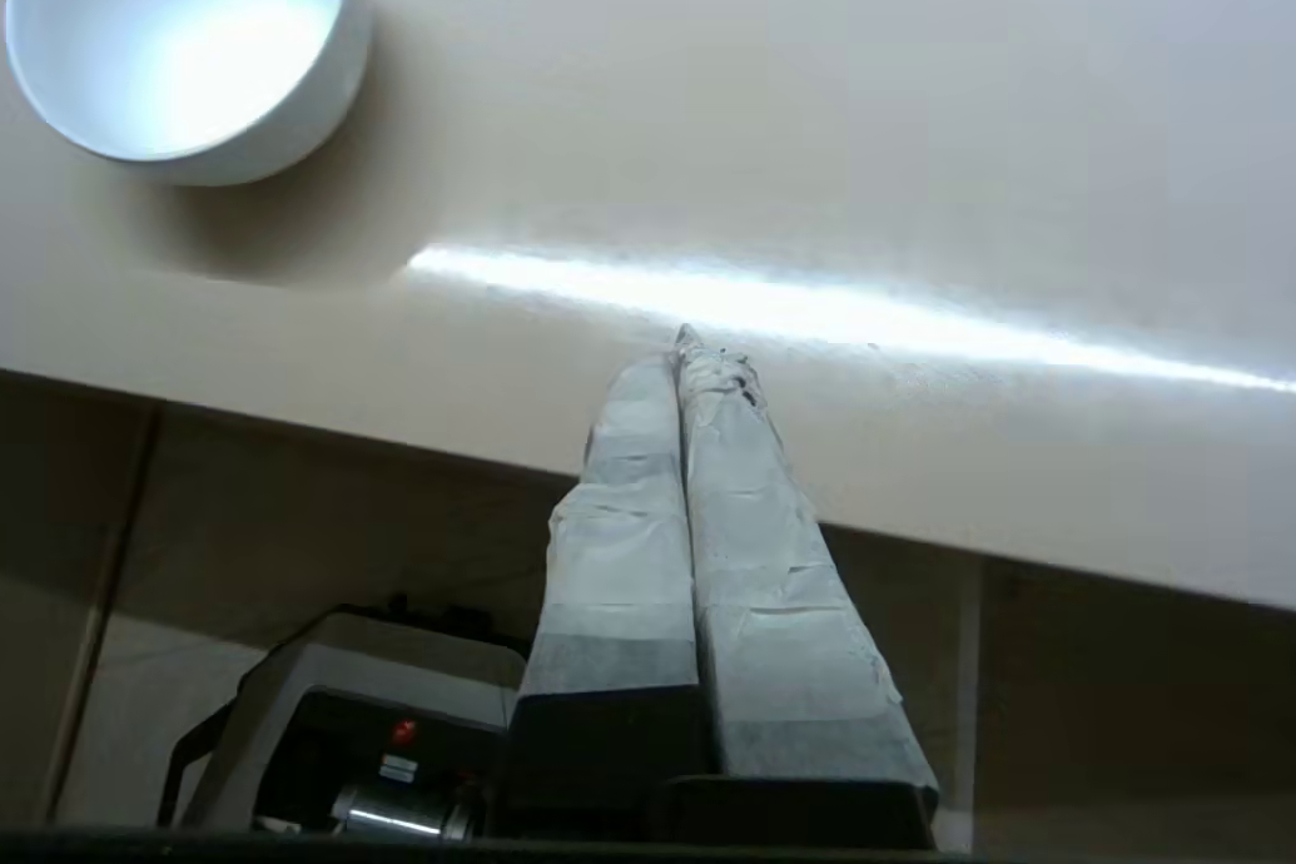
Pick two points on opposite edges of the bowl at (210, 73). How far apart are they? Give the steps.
True span ≈ 10.5 cm
Endpoints: (14, 73), (362, 73)
Apparent span = 362 − 14 = 348 px
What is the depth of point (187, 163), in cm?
23.3
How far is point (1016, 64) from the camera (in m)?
0.259
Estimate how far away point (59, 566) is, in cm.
112.6
